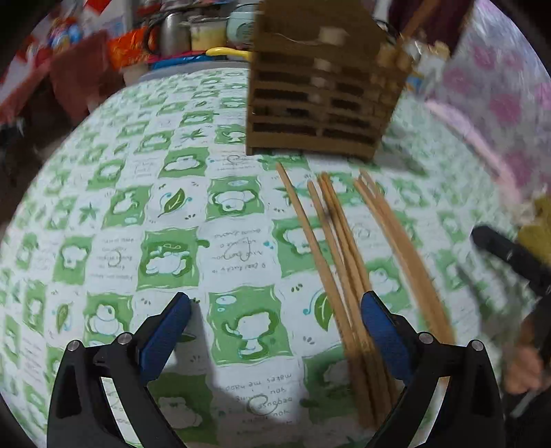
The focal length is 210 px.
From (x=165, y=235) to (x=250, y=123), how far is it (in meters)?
0.12

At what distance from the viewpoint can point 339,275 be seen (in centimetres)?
13.4

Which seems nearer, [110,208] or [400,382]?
[400,382]

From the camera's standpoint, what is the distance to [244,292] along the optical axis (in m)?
0.12

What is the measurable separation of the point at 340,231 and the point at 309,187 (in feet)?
0.15

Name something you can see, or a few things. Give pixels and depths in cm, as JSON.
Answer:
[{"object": "green-and-white tablecloth", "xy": [172, 207], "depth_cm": 14.7}, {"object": "slatted wooden utensil holder", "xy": [317, 103], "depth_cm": 15.7}]

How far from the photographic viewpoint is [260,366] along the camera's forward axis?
0.10 m

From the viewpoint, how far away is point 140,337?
2.58 inches

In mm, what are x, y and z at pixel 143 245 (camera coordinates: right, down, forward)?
(-92, 8, 126)

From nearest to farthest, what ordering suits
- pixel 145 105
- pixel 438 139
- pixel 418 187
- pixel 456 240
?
pixel 456 240 < pixel 418 187 < pixel 145 105 < pixel 438 139

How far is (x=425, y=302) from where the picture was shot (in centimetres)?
12.6

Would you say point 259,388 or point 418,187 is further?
point 418,187

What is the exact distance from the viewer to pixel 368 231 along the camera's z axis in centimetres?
15.9

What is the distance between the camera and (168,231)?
13.5 cm

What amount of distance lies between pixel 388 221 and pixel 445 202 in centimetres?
12.7

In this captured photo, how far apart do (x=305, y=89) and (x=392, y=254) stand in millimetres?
152

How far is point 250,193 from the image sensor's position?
6.45 inches

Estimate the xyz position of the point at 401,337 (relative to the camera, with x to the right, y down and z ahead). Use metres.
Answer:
(0.051, 0.042, 0.068)
